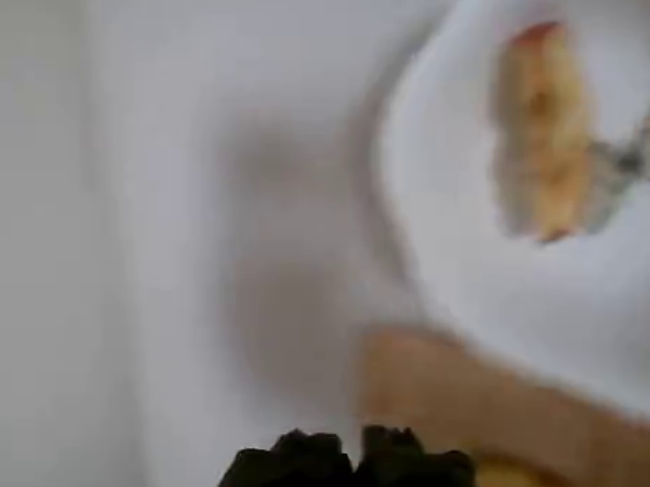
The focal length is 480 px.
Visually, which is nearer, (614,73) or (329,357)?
(614,73)

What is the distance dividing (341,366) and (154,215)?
0.125 m

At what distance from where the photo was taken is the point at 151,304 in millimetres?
255

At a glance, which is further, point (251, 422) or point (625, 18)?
point (251, 422)

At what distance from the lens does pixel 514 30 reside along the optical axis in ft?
0.592

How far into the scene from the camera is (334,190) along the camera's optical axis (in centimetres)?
22.7

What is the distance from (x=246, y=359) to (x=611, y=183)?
0.625 feet

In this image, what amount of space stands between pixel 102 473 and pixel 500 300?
216 mm

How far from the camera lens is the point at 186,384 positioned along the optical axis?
0.269 metres

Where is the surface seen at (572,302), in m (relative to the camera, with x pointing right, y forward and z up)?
(0.088, 0.194, -0.021)

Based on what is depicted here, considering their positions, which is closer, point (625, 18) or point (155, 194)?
point (625, 18)

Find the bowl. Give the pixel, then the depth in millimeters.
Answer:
[560, 327], 192 millimeters

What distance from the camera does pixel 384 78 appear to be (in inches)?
8.25

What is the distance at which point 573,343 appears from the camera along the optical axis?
0.188 metres

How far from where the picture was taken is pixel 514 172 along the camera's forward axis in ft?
0.641

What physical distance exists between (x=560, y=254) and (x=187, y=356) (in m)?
0.188

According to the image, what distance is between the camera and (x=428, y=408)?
22.8 centimetres

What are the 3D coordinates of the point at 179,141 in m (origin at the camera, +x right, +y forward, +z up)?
(-0.073, 0.238, 0.052)
